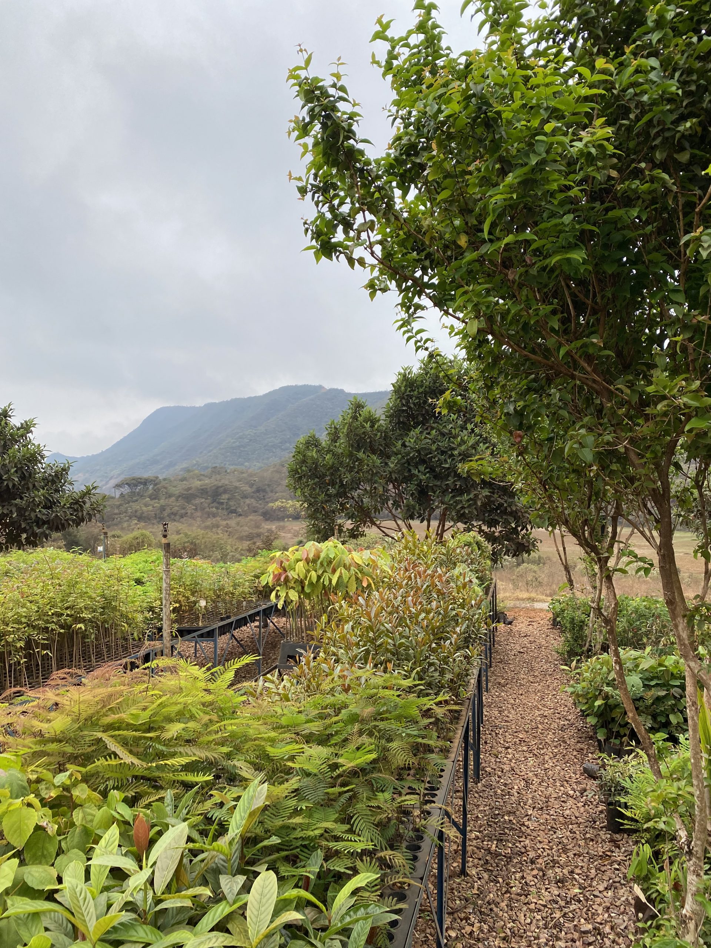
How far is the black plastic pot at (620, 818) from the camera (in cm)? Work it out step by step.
Endpoints: (618, 799), (618, 833)
Physical size: about 20.3 cm
Size in the image = 833 - 799 = 34 px
Focal length: about 540 px
Distance from the camera = focal length * physical size / size in the image = 540 * 20.3 / 34 = 322.4 cm
